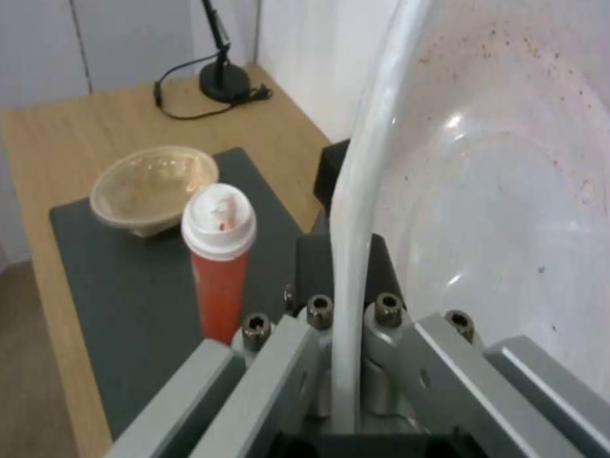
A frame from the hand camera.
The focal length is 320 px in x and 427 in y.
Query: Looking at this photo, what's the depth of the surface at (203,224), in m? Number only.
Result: 0.362
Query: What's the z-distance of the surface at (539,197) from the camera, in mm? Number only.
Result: 164
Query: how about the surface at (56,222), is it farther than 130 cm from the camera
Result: No.
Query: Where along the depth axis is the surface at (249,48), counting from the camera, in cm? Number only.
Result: 105.5
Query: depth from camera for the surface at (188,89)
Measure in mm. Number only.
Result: 872
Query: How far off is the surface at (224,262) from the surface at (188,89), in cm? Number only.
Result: 63.8
